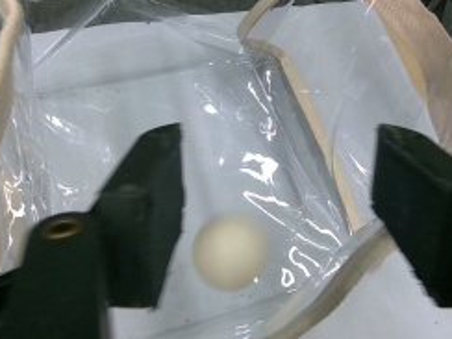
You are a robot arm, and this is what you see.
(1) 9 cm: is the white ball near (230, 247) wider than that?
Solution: no
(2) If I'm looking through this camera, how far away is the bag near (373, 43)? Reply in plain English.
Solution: The camera depth at the bag near (373, 43) is 41.6 cm.
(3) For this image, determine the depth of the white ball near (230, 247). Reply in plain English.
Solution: In this image, the depth of the white ball near (230, 247) is roughly 30.5 cm.
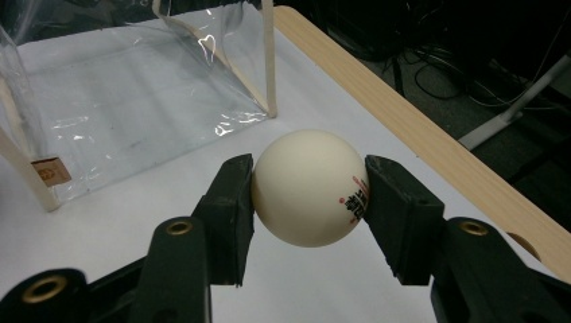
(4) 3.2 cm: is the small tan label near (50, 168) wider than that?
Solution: no
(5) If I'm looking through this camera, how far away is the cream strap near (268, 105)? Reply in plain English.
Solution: The camera depth at the cream strap near (268, 105) is 34.8 cm.
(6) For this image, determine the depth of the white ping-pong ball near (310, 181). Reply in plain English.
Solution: In this image, the depth of the white ping-pong ball near (310, 181) is roughly 8.1 cm.
